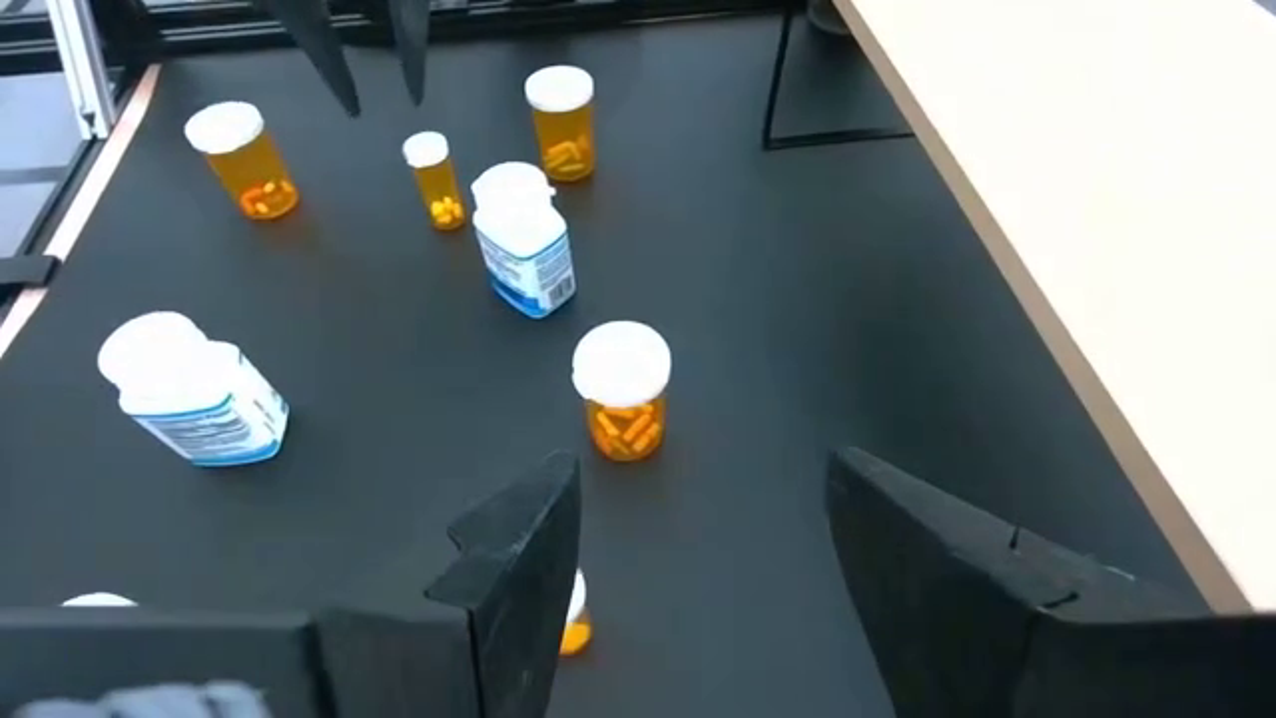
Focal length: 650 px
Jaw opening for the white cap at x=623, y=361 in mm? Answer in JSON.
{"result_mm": 45}
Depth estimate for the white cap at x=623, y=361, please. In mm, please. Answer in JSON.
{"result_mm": 296}
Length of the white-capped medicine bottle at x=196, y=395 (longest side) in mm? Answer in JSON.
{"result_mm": 92}
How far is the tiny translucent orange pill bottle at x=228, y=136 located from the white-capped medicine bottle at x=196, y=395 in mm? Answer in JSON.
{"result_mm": 203}
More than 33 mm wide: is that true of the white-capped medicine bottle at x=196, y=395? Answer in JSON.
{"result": true}
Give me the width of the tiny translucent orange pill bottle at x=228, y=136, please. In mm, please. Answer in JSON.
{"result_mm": 42}
